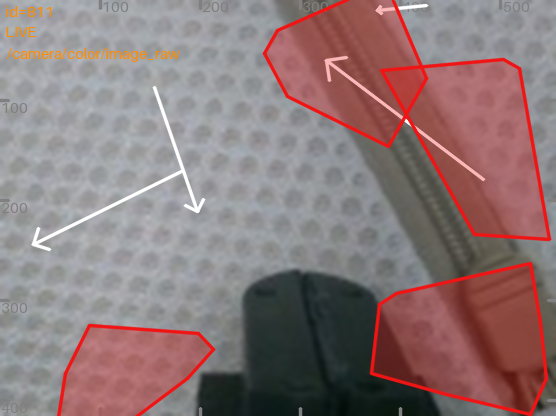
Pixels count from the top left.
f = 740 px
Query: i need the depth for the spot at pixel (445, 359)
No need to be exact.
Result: about 111 mm
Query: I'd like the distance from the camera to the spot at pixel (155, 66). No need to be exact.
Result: about 120 mm
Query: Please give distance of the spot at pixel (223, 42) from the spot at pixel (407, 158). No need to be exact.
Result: about 35 mm
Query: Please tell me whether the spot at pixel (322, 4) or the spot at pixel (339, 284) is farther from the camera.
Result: the spot at pixel (322, 4)
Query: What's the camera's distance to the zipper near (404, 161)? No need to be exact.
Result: about 116 mm
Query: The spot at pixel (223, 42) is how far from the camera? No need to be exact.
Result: about 122 mm
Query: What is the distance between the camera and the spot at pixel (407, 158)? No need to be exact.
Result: about 116 mm
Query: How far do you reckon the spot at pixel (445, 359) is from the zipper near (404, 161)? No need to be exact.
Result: about 31 mm
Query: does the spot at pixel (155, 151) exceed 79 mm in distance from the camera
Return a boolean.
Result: true
